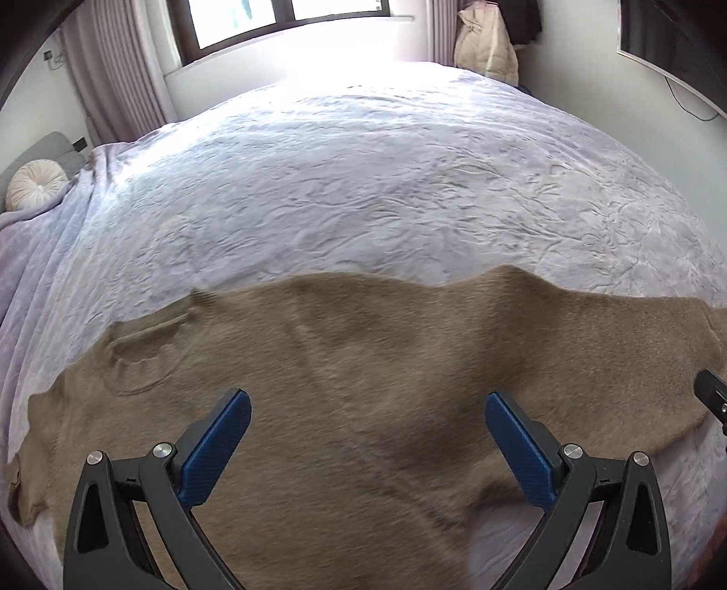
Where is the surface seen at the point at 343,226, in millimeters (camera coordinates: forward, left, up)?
(247, 20, 76)

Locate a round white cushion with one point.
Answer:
[36,186]

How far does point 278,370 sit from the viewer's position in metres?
0.169

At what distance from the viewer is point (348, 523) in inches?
4.33

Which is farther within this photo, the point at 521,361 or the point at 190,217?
the point at 190,217

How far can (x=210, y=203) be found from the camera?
1.038 feet

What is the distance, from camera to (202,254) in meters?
0.260

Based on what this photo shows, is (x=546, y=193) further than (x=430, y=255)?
Yes

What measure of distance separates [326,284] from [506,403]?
147mm

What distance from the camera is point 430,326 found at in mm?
166

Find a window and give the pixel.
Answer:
(291,13)

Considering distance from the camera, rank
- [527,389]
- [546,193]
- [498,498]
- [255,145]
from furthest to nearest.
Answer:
[255,145], [546,193], [527,389], [498,498]

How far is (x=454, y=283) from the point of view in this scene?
184 millimetres

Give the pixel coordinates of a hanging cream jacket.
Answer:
(484, 50)

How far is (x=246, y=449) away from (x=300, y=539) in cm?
6.2

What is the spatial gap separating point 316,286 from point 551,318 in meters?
0.164

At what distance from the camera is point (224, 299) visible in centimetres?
21.3

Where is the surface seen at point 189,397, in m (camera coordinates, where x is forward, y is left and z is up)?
(0.165, 0.125, -0.063)

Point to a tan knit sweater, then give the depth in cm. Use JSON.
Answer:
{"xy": [363, 363], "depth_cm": 16.1}

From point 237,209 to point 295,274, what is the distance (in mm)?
150

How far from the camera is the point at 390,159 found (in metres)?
0.299

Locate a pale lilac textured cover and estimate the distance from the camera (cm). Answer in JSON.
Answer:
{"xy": [385, 181], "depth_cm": 27.5}
